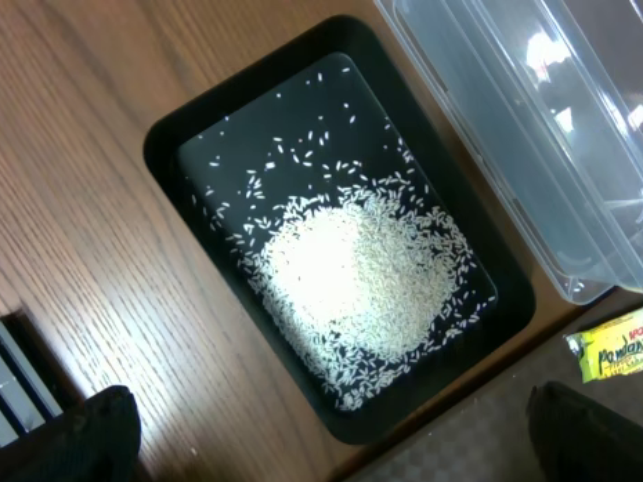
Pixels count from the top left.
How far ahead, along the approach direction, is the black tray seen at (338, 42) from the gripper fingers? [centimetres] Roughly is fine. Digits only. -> 31
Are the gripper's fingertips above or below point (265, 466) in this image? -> above
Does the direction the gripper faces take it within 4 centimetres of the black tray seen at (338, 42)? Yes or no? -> no
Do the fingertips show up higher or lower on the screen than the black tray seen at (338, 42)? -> lower
